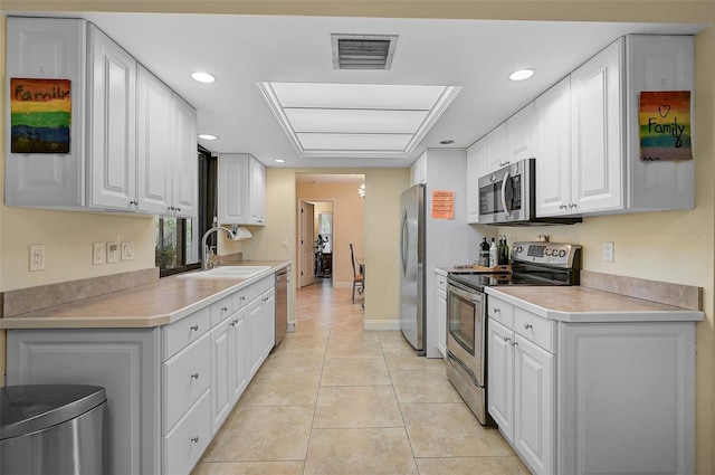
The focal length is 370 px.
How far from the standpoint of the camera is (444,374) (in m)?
3.37

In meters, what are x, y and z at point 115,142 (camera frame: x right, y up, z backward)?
(-1.16, 0.46, -1.75)

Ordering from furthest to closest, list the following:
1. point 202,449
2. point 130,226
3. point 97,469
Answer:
point 130,226
point 202,449
point 97,469

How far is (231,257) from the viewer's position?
14.4 feet

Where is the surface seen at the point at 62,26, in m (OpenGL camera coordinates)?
(-1.27, 0.91, -1.57)

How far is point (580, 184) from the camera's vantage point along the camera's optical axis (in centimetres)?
201

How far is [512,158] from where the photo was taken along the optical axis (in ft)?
9.26

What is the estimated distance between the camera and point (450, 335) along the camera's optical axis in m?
3.10

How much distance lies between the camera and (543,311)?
5.65ft

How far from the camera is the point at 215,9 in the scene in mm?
1542

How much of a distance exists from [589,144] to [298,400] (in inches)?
102

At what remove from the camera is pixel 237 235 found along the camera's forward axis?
418cm

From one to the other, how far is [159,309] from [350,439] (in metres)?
1.42

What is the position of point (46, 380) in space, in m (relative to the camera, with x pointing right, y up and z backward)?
(-1.29, -0.59, -1.51)

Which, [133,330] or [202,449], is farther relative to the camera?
[202,449]

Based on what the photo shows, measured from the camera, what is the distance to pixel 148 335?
1.53 meters

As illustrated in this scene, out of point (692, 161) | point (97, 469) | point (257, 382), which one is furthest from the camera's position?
point (257, 382)

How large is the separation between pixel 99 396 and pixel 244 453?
1.05 m

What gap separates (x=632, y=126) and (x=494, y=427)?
1.96 m

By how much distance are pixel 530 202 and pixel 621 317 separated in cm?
102

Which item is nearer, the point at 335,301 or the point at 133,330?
the point at 133,330

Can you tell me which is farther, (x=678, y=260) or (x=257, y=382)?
(x=257, y=382)

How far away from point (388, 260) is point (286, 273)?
137 cm
